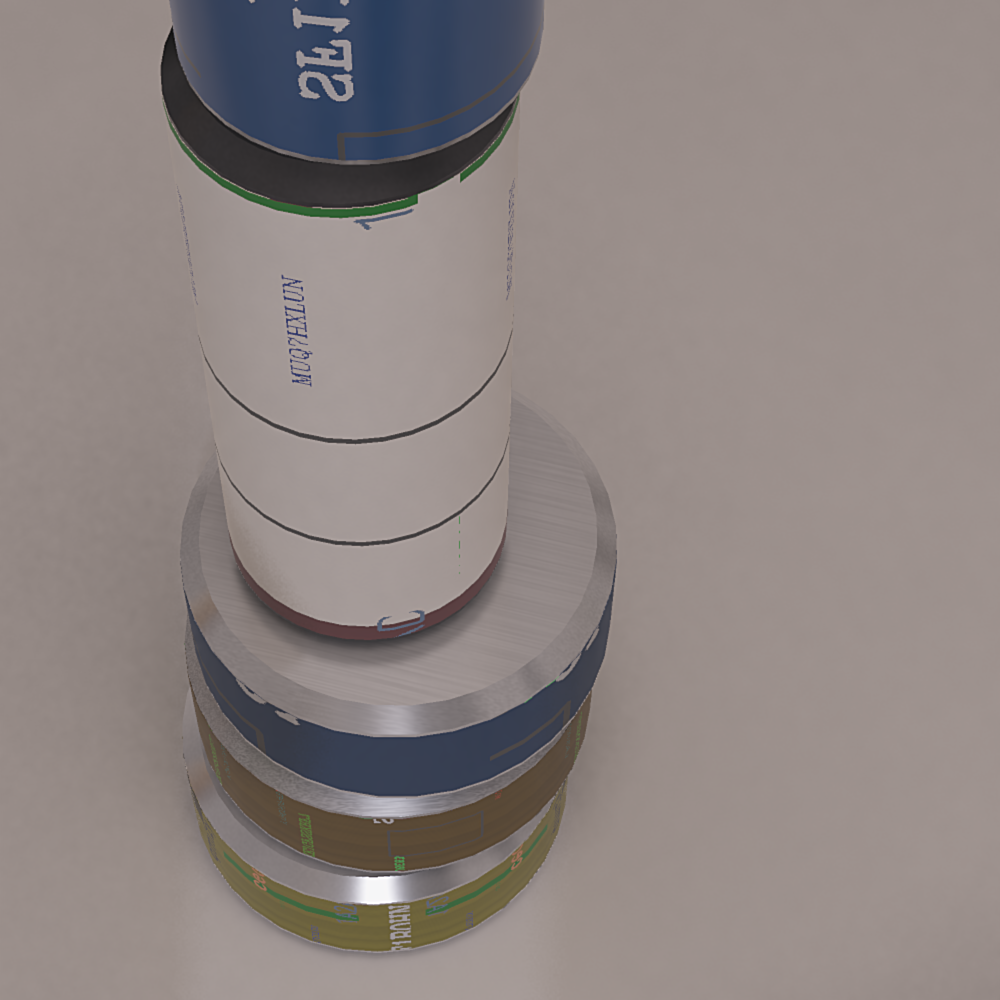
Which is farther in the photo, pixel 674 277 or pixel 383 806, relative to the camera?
pixel 674 277

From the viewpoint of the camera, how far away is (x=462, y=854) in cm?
49.3

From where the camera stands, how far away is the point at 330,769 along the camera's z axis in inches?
18.04

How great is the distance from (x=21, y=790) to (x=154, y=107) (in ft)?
0.683

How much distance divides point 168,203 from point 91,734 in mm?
159

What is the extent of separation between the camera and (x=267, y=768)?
0.475 metres

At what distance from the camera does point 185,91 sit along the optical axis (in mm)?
344

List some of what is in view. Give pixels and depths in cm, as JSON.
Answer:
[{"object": "can", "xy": [354, 365], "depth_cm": 37.0}]

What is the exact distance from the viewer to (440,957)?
526mm

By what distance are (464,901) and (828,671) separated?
0.112 metres

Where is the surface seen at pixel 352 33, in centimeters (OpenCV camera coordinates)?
(-1.9, -6.0, 30.9)

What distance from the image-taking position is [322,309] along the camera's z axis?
358mm

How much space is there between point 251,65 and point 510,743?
17.8 cm

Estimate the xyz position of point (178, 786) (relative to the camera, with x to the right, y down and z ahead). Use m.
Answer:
(-0.074, 0.066, 0.547)

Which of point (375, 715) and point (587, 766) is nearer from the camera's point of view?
point (375, 715)

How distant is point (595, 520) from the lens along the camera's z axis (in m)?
0.463

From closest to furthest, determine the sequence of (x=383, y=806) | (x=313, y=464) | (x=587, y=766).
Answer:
(x=313, y=464) < (x=383, y=806) < (x=587, y=766)

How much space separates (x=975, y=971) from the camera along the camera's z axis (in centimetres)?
52.6
